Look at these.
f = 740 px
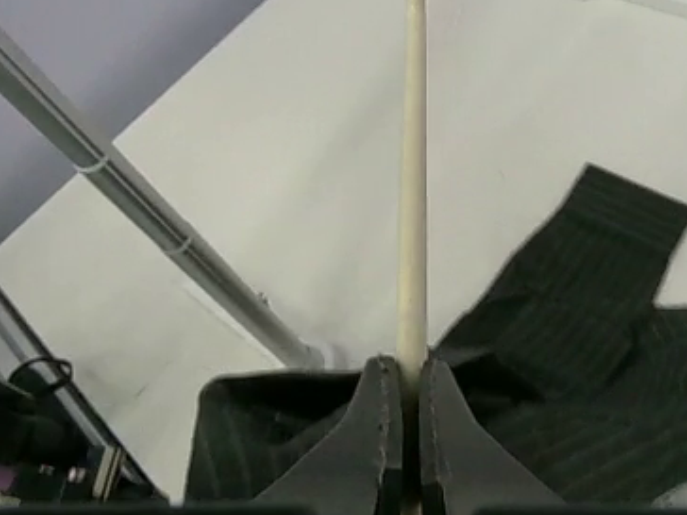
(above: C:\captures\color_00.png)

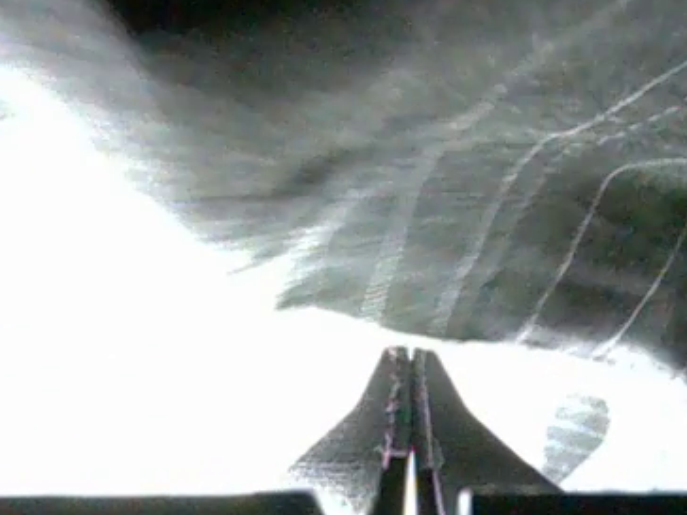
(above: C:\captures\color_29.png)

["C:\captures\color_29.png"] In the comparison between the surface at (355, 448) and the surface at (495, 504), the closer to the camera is the surface at (495, 504).
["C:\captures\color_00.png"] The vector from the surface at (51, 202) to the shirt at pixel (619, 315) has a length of 638 mm.
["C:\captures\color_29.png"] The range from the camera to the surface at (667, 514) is 33 mm.
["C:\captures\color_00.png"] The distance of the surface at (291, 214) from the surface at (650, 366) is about 378 mm.
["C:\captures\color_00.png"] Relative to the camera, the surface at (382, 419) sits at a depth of 103 mm.
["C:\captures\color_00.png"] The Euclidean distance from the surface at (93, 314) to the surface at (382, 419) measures 730 mm.
